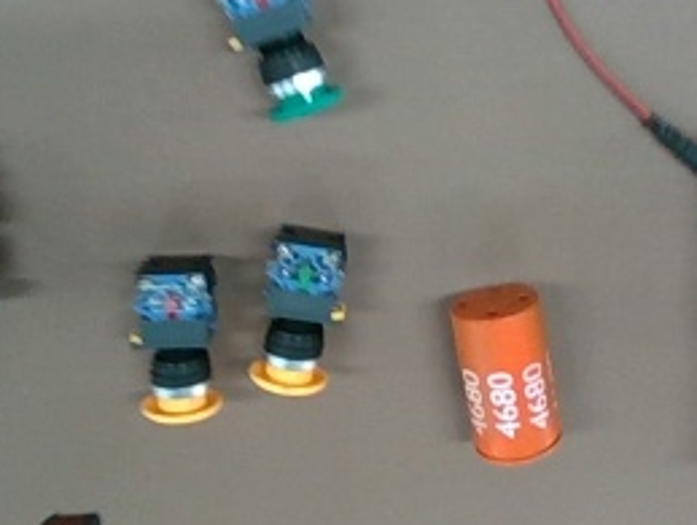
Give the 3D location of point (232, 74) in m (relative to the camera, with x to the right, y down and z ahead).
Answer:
(-0.055, -0.092, 0.510)

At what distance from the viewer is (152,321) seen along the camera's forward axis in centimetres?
52.4

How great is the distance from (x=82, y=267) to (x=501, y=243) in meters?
0.212

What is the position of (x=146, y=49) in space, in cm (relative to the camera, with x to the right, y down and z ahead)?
(-9.6, -10.3, 50.7)

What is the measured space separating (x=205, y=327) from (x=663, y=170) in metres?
0.240

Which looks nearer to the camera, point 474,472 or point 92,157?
point 92,157

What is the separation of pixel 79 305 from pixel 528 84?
25.3 cm

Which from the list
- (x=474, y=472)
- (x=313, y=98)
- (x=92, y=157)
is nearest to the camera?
(x=313, y=98)

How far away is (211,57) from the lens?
1.664 ft

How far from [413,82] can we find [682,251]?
0.167 m

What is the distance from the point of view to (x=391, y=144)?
0.518 metres

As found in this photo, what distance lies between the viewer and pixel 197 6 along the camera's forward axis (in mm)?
498

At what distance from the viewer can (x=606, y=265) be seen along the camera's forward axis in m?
0.536

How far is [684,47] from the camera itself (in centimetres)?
49.3

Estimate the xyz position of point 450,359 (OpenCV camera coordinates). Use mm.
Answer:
(55, 50, 558)

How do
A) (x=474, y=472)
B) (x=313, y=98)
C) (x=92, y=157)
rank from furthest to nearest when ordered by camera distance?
1. (x=474, y=472)
2. (x=92, y=157)
3. (x=313, y=98)

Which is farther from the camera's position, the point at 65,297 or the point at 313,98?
the point at 65,297

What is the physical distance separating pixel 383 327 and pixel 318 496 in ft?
0.342

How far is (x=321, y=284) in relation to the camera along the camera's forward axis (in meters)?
0.516

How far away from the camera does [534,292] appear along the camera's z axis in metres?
0.522

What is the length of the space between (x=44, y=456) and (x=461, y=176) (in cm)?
26.4

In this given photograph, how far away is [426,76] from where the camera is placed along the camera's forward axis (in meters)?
0.505
